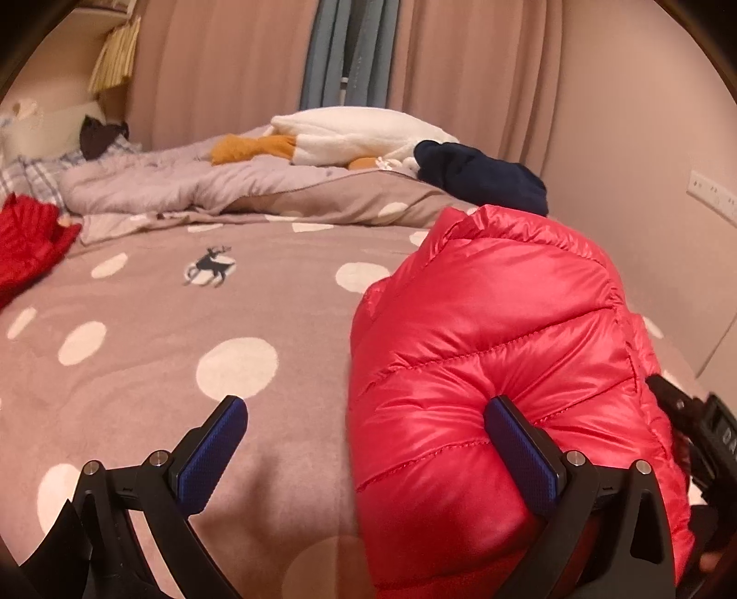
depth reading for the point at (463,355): 12.1 centimeters.
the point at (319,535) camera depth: 11.8 centimeters.
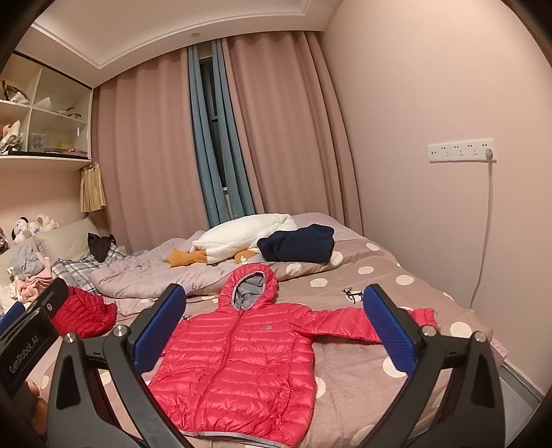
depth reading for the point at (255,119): 149.3 centimeters.
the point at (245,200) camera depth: 158.9 centimeters.
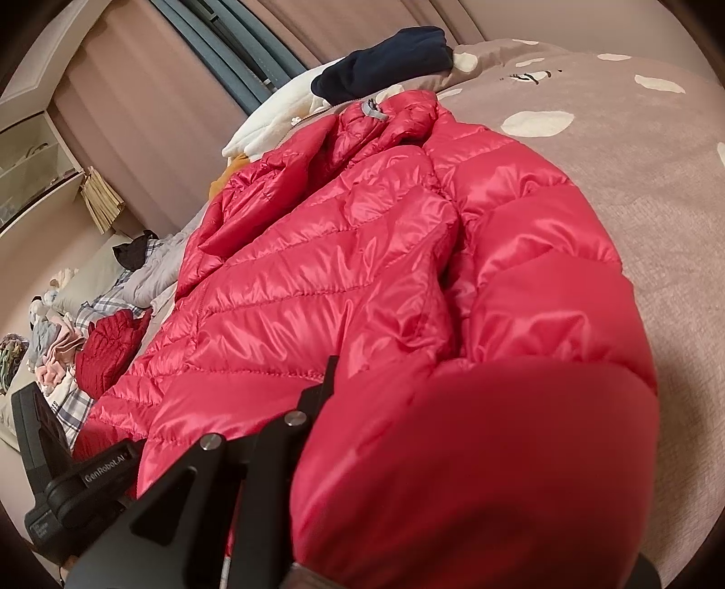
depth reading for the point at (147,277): 84.0 centimeters.
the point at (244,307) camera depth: 16.6 centimeters.
